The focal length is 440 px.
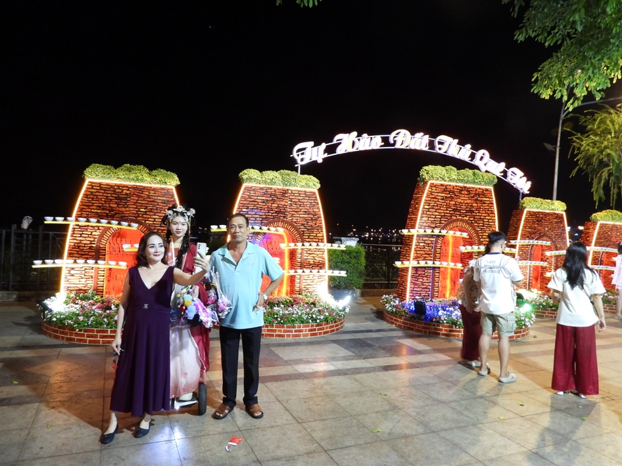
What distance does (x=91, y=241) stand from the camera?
7562 millimetres

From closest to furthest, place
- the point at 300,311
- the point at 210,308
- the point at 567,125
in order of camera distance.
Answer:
the point at 210,308 → the point at 300,311 → the point at 567,125

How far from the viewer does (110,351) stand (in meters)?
6.05

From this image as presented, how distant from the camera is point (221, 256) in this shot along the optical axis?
3940mm

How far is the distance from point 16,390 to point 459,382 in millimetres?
4702

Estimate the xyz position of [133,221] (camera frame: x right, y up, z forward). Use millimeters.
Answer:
(-3083, 200, 7751)

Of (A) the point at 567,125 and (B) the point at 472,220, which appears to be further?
(A) the point at 567,125

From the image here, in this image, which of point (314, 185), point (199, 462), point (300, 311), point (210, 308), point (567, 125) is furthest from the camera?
point (567, 125)

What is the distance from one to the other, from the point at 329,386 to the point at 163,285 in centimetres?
235

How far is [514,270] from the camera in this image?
5130mm

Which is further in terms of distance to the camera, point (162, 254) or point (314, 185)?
point (314, 185)

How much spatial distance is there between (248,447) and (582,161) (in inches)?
587

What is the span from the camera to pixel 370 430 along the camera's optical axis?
12.4 ft

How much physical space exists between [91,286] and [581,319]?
723 cm

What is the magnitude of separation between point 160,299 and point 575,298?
427 cm

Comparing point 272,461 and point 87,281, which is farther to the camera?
point 87,281

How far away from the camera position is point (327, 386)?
192 inches

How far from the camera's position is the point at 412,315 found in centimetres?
819

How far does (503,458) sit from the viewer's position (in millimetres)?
3365

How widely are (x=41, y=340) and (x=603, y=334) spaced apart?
381 inches

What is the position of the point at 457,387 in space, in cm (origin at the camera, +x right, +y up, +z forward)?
(165, -173, 498)

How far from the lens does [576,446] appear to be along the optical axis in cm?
361

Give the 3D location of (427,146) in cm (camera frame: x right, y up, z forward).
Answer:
(255, 189, 971)
